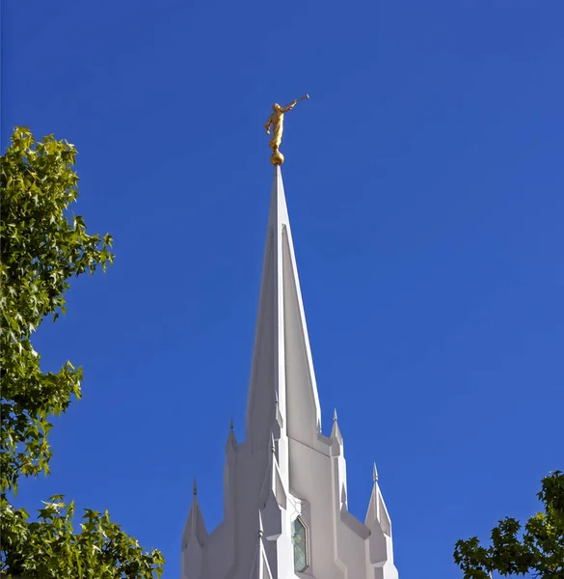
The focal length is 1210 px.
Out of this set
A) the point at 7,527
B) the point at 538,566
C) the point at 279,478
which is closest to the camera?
the point at 7,527

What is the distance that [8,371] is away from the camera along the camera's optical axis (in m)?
13.5

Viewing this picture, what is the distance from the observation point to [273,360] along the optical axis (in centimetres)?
3528

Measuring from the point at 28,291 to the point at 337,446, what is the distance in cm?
2086

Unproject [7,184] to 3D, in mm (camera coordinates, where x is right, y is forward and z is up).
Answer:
(-3279, 14398, 1248)

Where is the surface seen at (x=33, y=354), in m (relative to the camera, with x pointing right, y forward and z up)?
(-2.85, 13.81, -0.74)

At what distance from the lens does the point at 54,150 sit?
15250mm

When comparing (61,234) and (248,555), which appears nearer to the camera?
(61,234)

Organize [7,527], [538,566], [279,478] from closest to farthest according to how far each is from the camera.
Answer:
[7,527] < [538,566] < [279,478]

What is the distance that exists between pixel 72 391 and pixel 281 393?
20472mm

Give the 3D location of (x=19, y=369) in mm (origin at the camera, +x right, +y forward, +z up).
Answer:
(-2932, 13492, -889)

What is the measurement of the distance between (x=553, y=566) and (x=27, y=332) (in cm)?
769

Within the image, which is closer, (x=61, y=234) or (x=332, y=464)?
(x=61, y=234)

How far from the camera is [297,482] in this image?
33.7 m

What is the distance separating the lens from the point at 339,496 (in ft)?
109

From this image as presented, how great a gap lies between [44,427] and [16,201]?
270 cm

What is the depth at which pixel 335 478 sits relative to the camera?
110 ft

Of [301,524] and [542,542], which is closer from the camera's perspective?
[542,542]

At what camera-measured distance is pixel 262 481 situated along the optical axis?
32.9 meters

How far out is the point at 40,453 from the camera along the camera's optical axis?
46.0 feet

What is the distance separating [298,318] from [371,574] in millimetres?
8302

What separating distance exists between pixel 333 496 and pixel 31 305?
2065 cm

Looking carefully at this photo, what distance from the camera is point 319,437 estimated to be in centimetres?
3431
